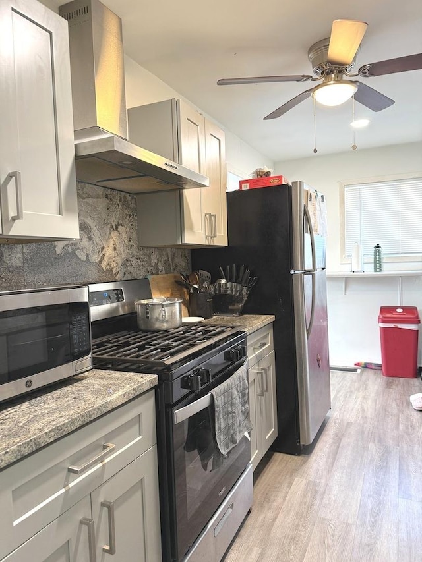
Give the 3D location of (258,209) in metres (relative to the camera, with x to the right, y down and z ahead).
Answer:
(0.31, -0.47, 2.58)

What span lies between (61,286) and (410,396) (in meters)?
3.36

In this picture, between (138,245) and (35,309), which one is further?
(138,245)

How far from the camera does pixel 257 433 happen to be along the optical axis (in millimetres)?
2189

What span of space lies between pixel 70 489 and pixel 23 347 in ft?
1.26

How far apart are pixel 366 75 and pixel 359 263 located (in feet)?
9.01

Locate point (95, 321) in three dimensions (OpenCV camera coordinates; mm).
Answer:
(-539, 190, 1825)

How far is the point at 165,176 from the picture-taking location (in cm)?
185

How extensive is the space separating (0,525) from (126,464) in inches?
16.4

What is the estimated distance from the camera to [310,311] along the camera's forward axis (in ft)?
8.41

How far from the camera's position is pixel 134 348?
159 cm

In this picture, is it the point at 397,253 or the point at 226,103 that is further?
the point at 397,253

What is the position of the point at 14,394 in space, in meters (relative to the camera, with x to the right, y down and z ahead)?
(-0.51, 0.30, 1.03)

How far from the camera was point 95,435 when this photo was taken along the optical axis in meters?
1.04

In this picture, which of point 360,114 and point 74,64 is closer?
point 74,64

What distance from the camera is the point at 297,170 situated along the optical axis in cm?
492

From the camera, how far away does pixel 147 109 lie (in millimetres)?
2137

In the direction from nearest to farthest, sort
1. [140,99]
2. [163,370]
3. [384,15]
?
[163,370] → [384,15] → [140,99]

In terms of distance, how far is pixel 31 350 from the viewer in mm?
1092

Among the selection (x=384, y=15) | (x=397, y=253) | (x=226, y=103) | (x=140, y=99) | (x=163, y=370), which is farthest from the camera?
(x=397, y=253)

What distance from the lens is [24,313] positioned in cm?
108

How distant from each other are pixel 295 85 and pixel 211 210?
1.13m

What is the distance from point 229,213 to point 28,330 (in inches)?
72.8
